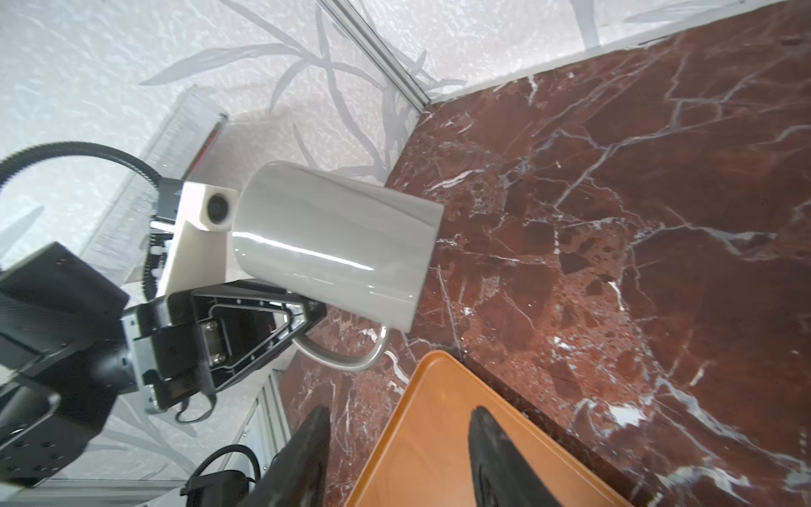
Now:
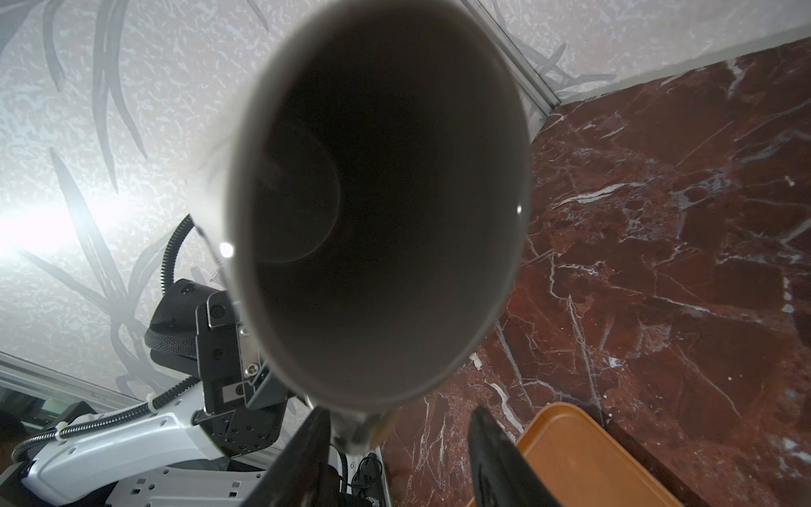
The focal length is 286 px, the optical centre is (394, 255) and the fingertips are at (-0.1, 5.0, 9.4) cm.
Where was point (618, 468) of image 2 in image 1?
[470, 389]
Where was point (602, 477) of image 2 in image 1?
[461, 399]
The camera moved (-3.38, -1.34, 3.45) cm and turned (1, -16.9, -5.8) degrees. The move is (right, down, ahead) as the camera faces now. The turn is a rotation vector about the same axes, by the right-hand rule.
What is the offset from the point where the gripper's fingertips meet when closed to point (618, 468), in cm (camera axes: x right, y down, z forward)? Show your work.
Match in image 1: (470, 389)
Lens distortion: small
With the camera's turn undone = (470, 389) rotated by (-1, 16.9, 5.8) degrees = (555, 426)
Parallax in x = 555 - 618 = -63 px
Pixels from centre = 555 - 394 = 161 px
Depth = (focal length × move right - pixels from centre × move ahead) / parallax = (286 × (-3.38) - 161 × 3.45) / (-63) = (-966.68 - 555.45) / (-63) = -1522.13 / (-63) = 24.2 cm
Right of the camera ≈ 19.1 cm
Down from the camera ≈ 16.9 cm
From the fingertips = (right, down, depth) - fingertips = (19.1, 16.9, 24.2) - (-0.1, 5.0, 9.4) = (19.2, 11.9, 14.8) cm
Between the fingers? no
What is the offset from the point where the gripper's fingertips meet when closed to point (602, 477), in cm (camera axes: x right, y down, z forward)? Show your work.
Match in image 1: (461, 399)
Lens distortion: small
With the camera's turn undone = (461, 399) rotated by (-1, 16.9, 5.8) degrees = (543, 434)
Parallax in x = 543 - 602 = -59 px
Pixels from centre = 543 - 394 = 149 px
Depth = (focal length × move right - pixels from centre × move ahead) / parallax = (286 × (-3.38) - 149 × 3.45) / (-59) = (-966.68 - 514.05) / (-59) = -1480.73 / (-59) = 25.1 cm
Right of the camera ≈ 18.4 cm
Down from the camera ≈ 18.3 cm
From the fingertips = (right, down, depth) - fingertips = (18.4, 18.3, 25.1) - (-0.1, 5.0, 9.4) = (18.5, 13.3, 15.7) cm
Between the fingers? no
